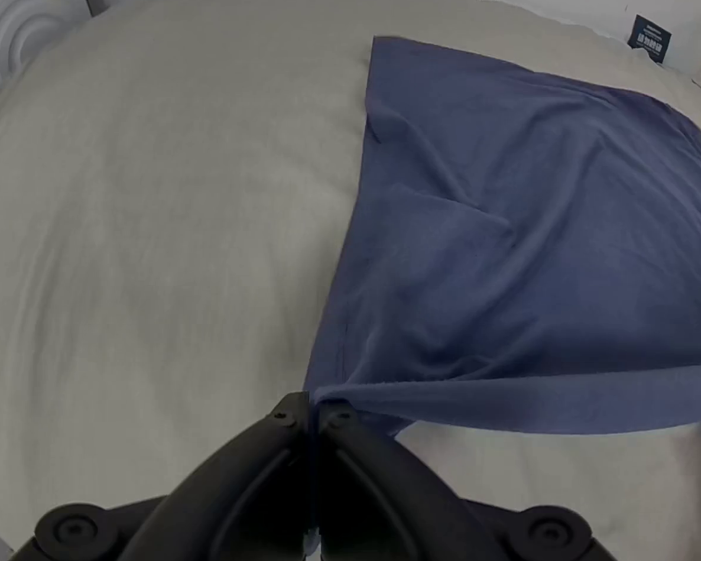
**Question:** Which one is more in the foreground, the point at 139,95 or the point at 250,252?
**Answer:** point at 250,252

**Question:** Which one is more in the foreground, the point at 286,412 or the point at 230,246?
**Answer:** point at 286,412

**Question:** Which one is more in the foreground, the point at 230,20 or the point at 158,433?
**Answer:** point at 158,433

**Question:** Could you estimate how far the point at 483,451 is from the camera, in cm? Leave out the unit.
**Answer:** 16.0

